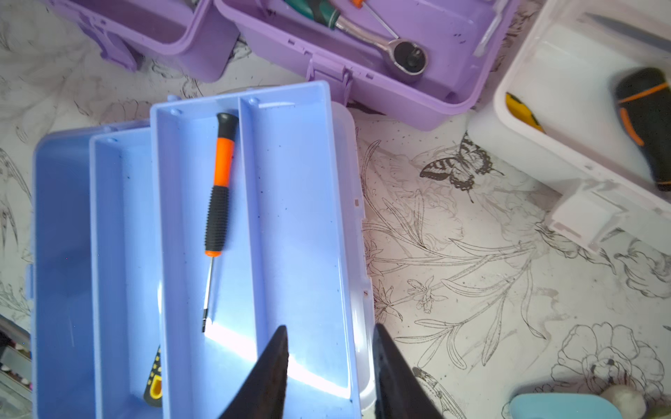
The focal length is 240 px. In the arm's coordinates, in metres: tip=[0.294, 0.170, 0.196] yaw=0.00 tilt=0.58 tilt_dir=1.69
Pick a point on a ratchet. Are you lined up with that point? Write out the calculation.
Ratchet: at (403, 54)
Where the gripper would land: (338, 300)
Gap right in the picture: about 0.068 m
Gap up in the picture: about 0.227 m
Picture right, in the arm's axes = (cos(yaw), sin(yaw)) = (cos(0.00), sin(0.00)) = (1.000, 0.000)
Picture up, in the arm's axes = (-sin(yaw), cos(yaw)) = (0.000, 1.000)
Move = gap right * picture right + gap up * picture up = 0.068 * (1.000, 0.000) + 0.227 * (0.000, 1.000) = (0.068, 0.227) m
Goal = tip + move = (0.294, 0.170) + (0.068, 0.227) = (0.362, 0.397) m
Distance to move = sqrt(0.068^2 + 0.227^2) = 0.237 m
Lined up (within 0.02 m)? 0.237 >= 0.02, so no
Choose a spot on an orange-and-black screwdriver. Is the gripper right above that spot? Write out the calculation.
Orange-and-black screwdriver: at (219, 182)
Where the gripper would land: (338, 300)
Gap right in the picture: about -0.085 m
Gap up in the picture: about 0.074 m
Picture right, in the arm's axes = (cos(yaw), sin(yaw)) = (cos(0.00), sin(0.00)) = (1.000, 0.000)
Picture up, in the arm's axes = (-sin(yaw), cos(yaw)) = (0.000, 1.000)
Move = gap right * picture right + gap up * picture up = -0.085 * (1.000, 0.000) + 0.074 * (0.000, 1.000) = (-0.085, 0.074) m
Goal = tip + move = (0.294, 0.170) + (-0.085, 0.074) = (0.209, 0.244) m
Distance to move = sqrt((-0.085)^2 + 0.074^2) = 0.113 m
Lined up (within 0.02 m)? 0.113 >= 0.02, so no
